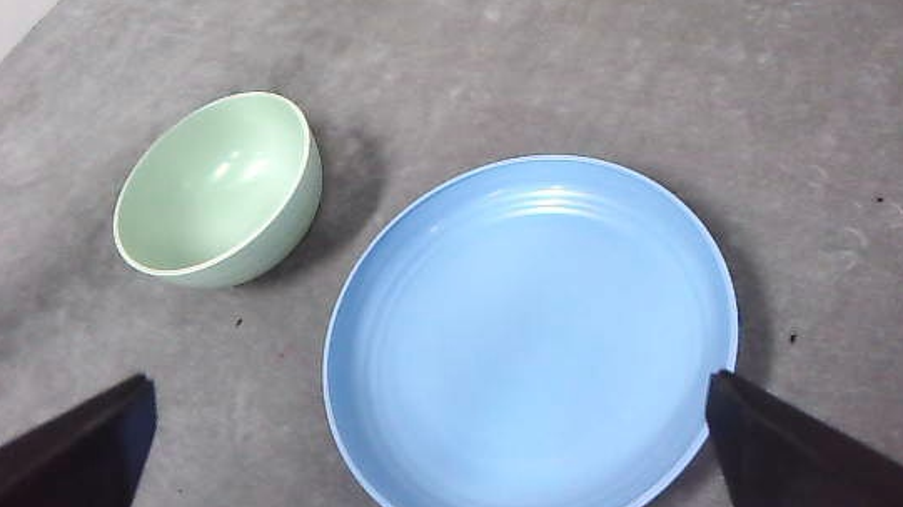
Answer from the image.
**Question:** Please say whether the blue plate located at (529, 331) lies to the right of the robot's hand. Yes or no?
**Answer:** yes

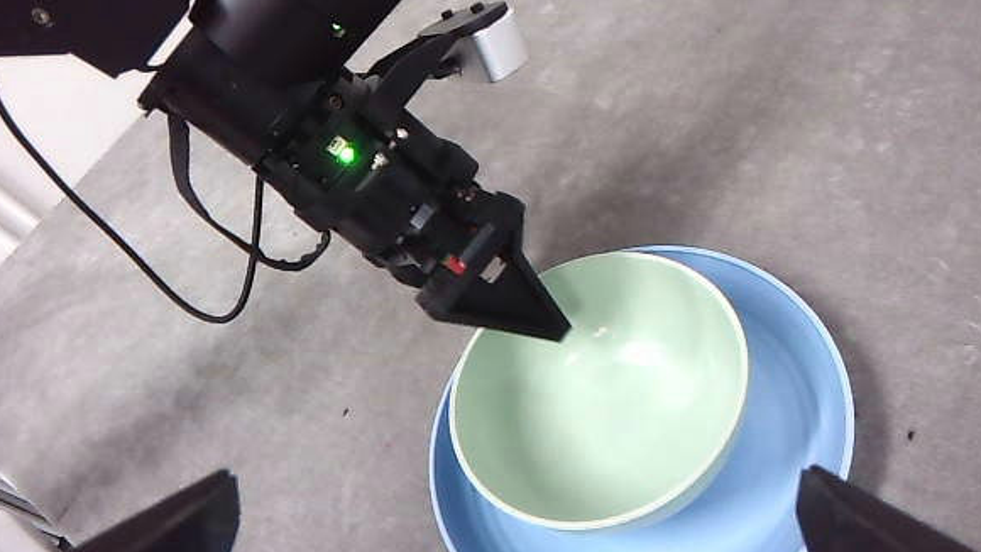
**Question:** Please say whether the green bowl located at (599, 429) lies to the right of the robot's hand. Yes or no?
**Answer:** yes

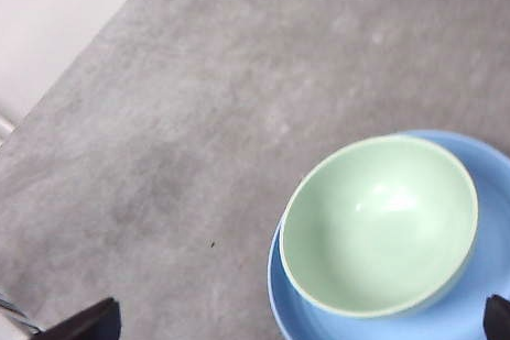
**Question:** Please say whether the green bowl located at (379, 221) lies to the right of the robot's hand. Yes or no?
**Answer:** yes

